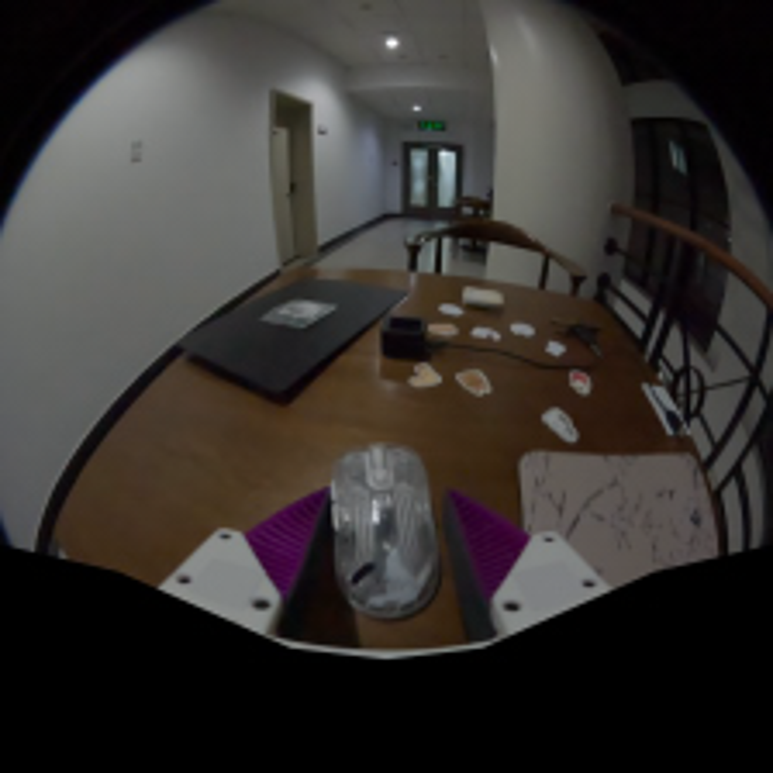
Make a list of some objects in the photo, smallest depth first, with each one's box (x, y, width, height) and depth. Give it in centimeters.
1. paper sticker: [542, 407, 38, 35]; 26.8 cm
2. paper sticker: [456, 369, 37, 28]; 31.7 cm
3. paper sticker: [569, 369, 25, 28]; 31.7 cm
4. paper sticker: [407, 362, 35, 28]; 32.0 cm
5. black power adapter: [380, 317, 48, 42]; 33.8 cm
6. black laptop: [179, 280, 228, 120]; 35.6 cm
7. wooden chair: [404, 217, 183, 80]; 109.7 cm

